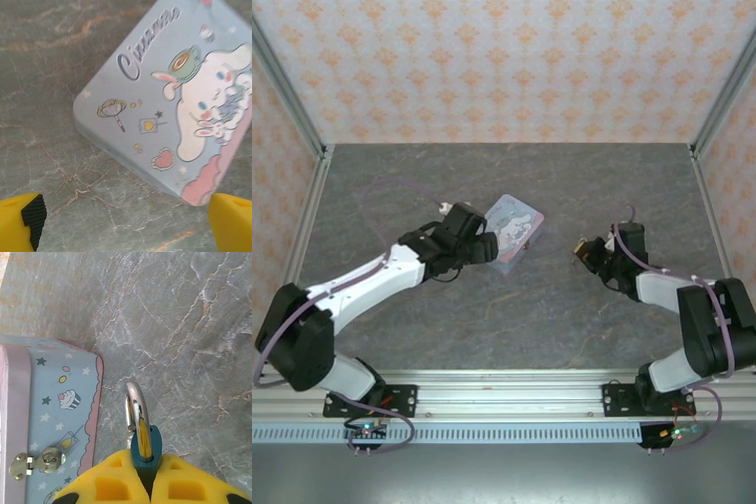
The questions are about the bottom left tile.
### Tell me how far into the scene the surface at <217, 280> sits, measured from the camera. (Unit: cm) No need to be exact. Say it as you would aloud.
twelve centimetres

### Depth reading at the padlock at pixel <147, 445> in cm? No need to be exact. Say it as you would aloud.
eight centimetres

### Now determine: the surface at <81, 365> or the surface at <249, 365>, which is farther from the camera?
the surface at <81, 365>

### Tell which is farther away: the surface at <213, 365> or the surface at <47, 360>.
the surface at <47, 360>

